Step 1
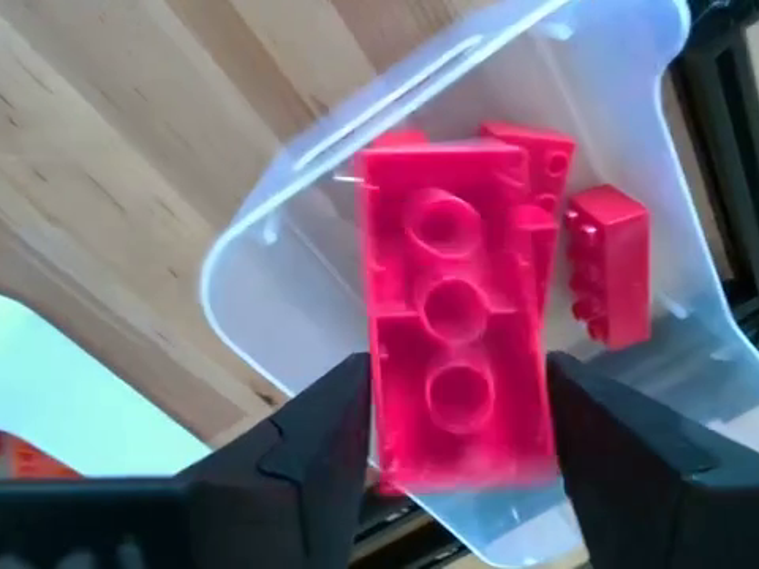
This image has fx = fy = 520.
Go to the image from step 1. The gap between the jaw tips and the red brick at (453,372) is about 0.3 in.
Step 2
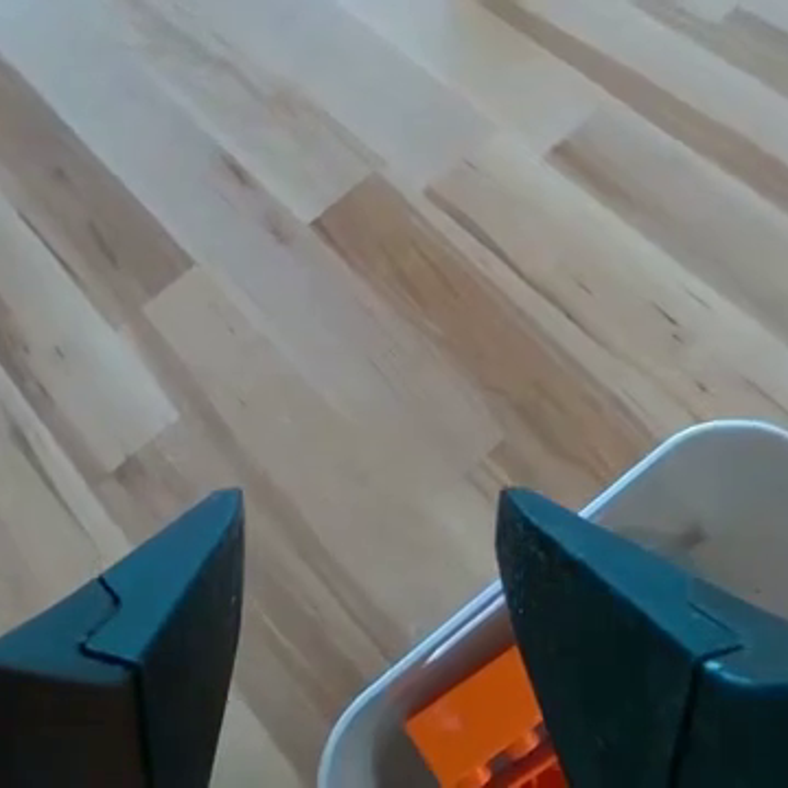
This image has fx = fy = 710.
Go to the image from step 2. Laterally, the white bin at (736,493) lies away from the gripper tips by 4.0 in to the right.
